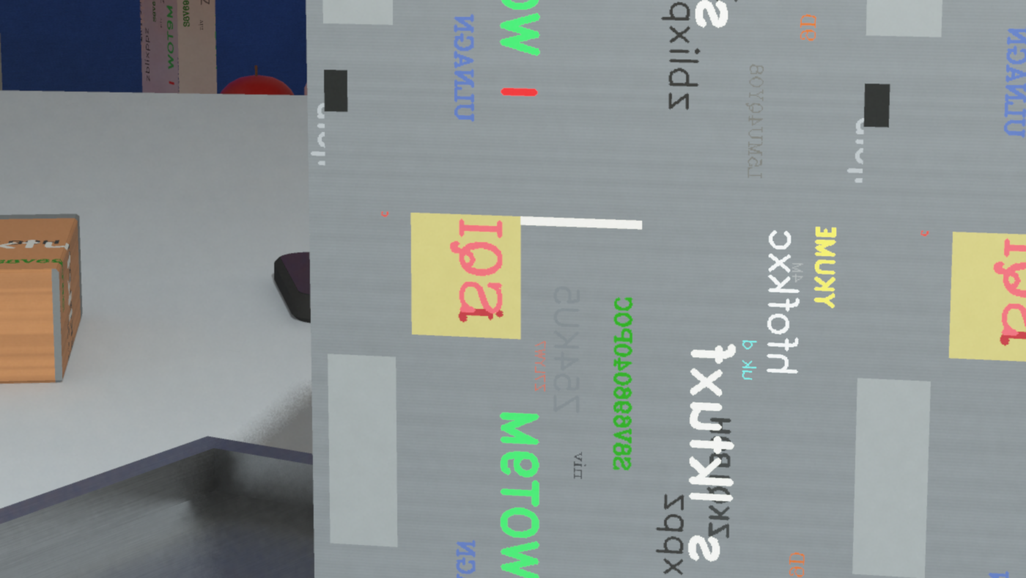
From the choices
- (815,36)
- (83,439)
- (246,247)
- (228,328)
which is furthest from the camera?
(246,247)

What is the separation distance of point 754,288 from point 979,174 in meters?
0.032

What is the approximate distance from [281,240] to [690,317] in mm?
571

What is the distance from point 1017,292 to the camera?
1.147 feet

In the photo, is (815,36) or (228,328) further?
(228,328)

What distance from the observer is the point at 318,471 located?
0.373 metres

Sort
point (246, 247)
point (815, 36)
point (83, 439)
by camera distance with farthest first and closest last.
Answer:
point (246, 247), point (83, 439), point (815, 36)

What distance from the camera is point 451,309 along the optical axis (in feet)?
1.196

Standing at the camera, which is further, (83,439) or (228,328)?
(228,328)

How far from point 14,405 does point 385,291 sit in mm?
356

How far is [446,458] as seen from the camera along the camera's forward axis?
0.369 metres

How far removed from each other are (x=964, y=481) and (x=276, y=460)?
273mm

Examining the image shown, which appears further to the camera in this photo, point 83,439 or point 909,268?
point 83,439

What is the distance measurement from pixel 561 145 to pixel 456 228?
18 mm

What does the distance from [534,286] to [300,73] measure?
15.357 ft

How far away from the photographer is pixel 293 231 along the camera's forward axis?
0.937 meters

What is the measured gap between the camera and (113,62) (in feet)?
15.401

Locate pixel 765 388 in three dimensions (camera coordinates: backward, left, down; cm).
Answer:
(-35.8, -3.2, 1.3)

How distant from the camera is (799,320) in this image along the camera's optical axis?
356mm

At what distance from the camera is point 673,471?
36.3 centimetres

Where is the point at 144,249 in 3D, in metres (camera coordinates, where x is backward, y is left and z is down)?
(-0.907, 0.118, -0.013)

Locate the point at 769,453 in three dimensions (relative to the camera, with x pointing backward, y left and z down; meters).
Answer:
(-0.360, -0.033, 0.021)

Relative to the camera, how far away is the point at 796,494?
360 millimetres
